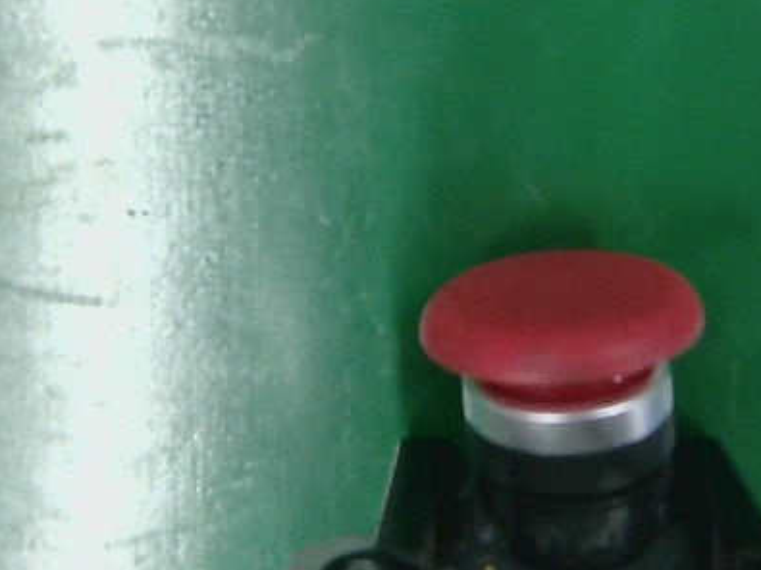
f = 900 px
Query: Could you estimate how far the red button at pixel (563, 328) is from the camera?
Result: 0.127 metres
